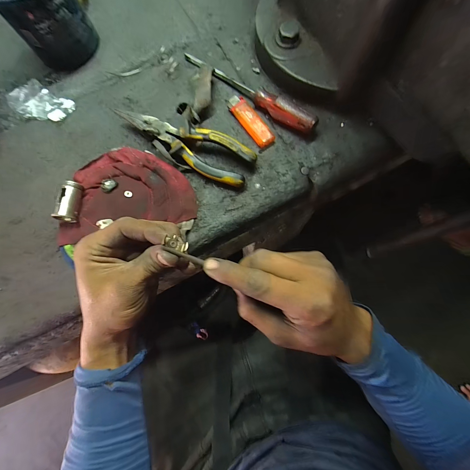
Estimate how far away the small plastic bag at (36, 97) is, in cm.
31.6
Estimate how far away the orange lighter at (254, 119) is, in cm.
29.7
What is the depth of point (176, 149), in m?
0.271
